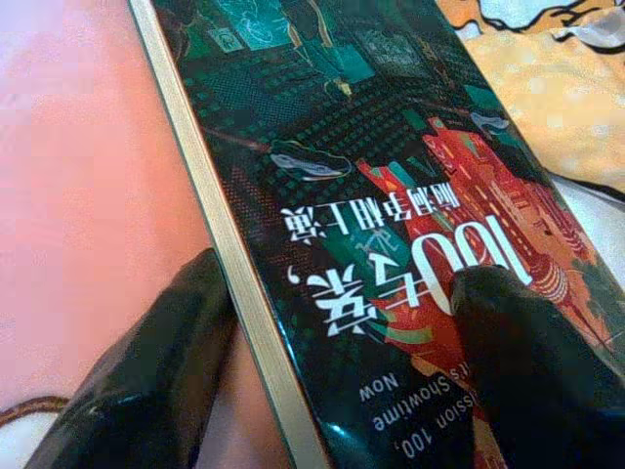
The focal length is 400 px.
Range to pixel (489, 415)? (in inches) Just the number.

3.4

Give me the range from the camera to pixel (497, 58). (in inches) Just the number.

11.2

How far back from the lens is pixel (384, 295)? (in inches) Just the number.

3.7

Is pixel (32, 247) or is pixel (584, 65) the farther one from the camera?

pixel (584, 65)

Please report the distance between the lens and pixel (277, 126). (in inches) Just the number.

4.1

